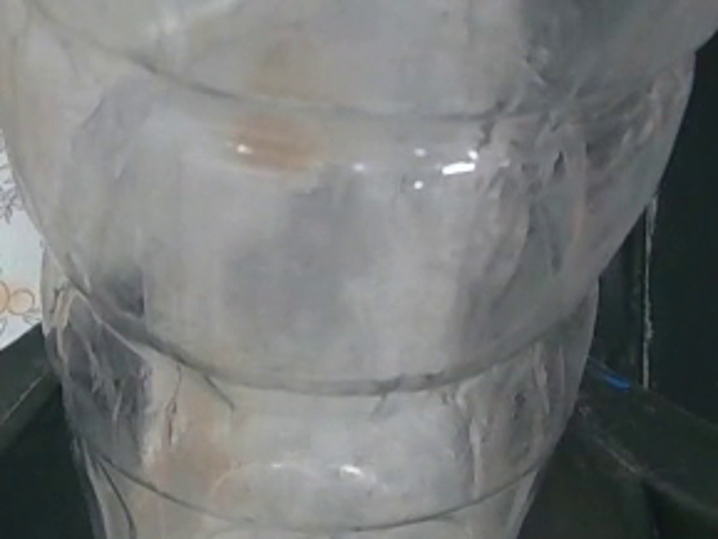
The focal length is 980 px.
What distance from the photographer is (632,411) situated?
9.6cm

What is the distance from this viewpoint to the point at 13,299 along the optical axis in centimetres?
35.2

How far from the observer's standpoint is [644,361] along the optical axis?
43.3 centimetres

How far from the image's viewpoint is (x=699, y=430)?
0.300ft

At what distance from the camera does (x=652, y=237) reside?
0.452 m

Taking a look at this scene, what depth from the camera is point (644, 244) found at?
450mm

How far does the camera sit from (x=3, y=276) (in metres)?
0.354
